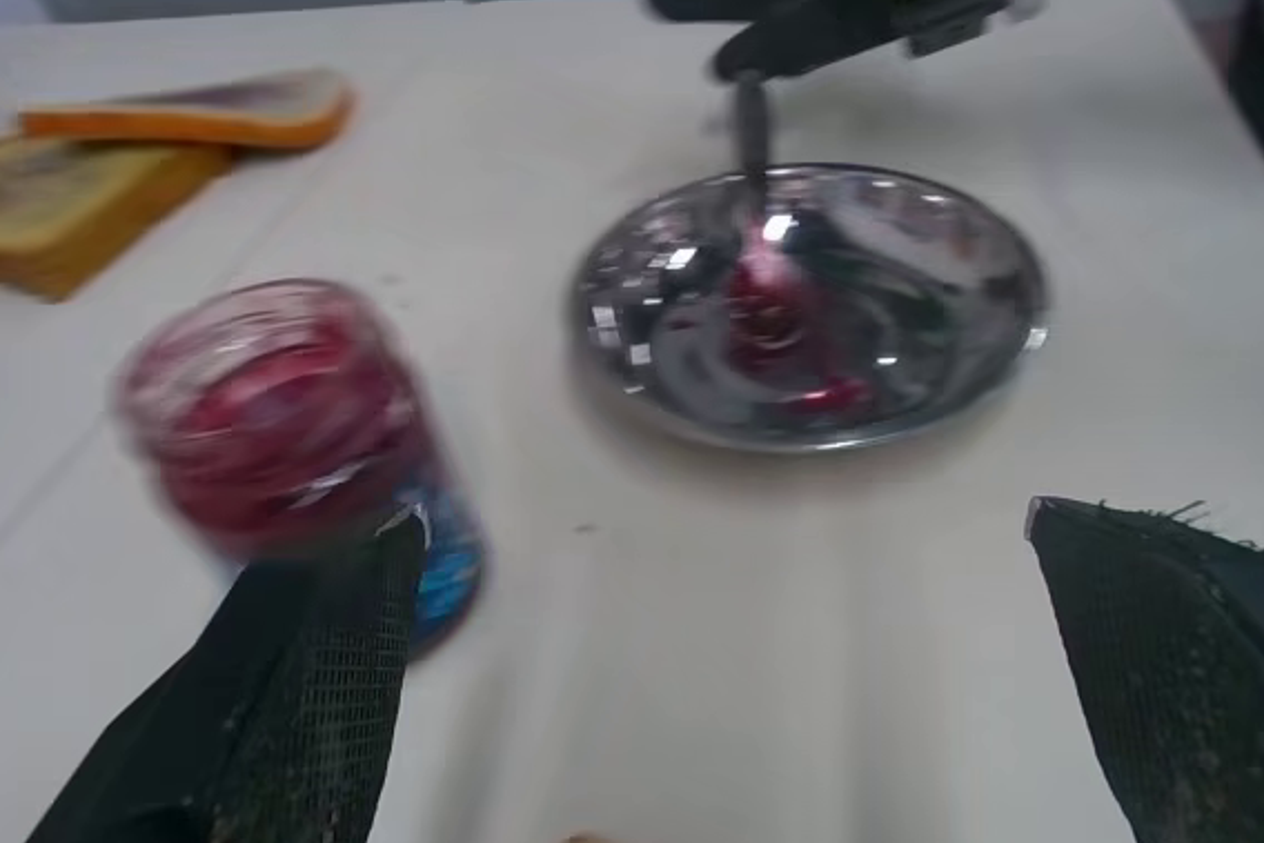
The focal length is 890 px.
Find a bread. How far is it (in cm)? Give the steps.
Location: (285, 112)
Edge pixels: (74, 138), (350, 103)
Span in the image = √((350 - 74)² + (138 - 103)²) = 278 px
Actual span ≈ 12.5 cm
Depth = focal length × actual span / span in the image = 890 × 12.5 / 278 = 40.0 cm
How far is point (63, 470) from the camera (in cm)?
28.1
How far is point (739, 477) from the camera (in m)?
0.244
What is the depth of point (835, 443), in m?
0.221
